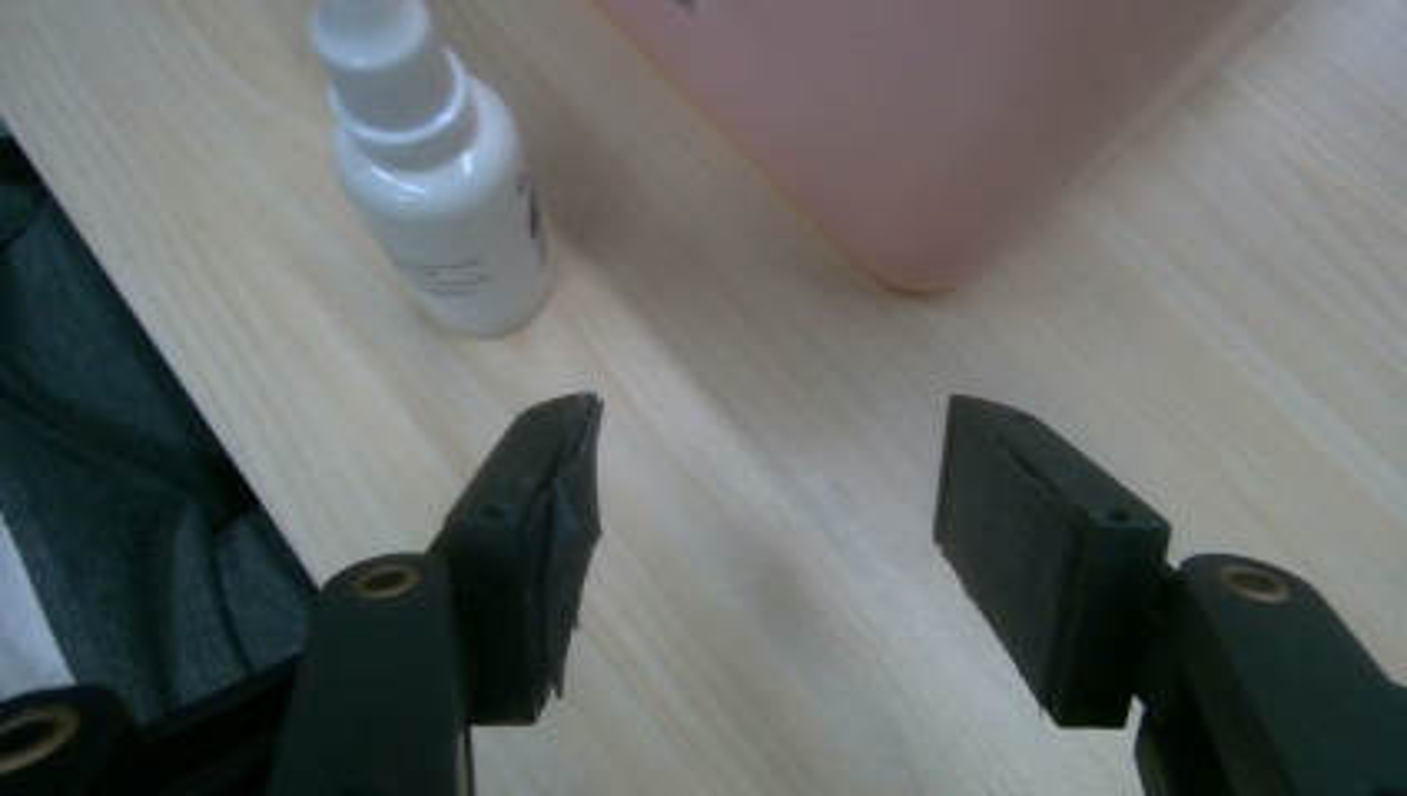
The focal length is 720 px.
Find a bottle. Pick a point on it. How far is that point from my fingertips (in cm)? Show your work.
Where the fingertips would meet: pixel (758, 453), depth ≈ 11.2 cm
Bottle: pixel (439, 177), depth ≈ 11.3 cm
Forward = object depth - fingertip depth = 11.3 - 11.2 = 0.1 cm
Right of the fingertips ≈ -5.0 cm
Down from the fingertips ≈ -4.3 cm
Straight-line distance = sqrt(forward^2 + right^2 + down^2) = sqrt(0.1^2 + (-5.0)^2 + (-4.3)^2) = 6.6 cm
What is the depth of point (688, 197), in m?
0.174
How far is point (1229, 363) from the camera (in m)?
0.172
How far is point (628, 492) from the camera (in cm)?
15.2
